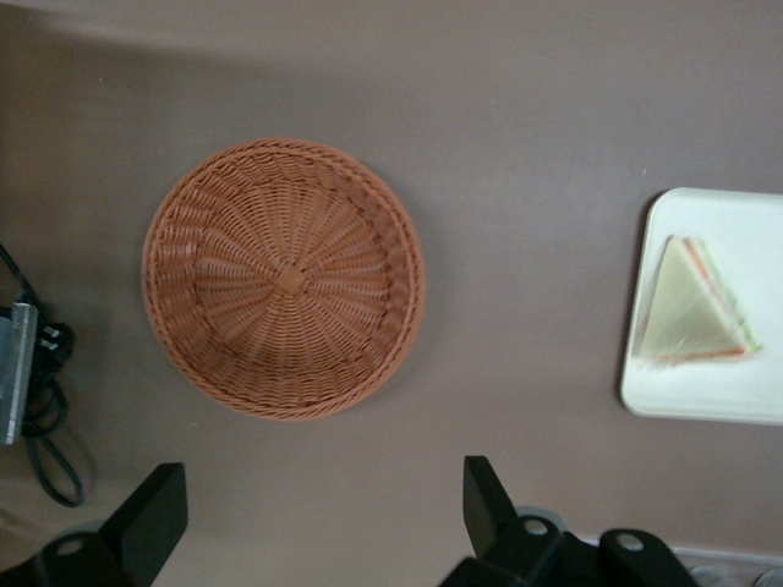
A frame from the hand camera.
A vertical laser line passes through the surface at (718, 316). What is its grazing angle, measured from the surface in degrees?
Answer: 90
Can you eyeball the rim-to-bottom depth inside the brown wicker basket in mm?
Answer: 44
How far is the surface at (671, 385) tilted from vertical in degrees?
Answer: 89
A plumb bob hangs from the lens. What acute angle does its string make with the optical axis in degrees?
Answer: 9
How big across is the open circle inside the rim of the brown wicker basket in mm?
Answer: 275
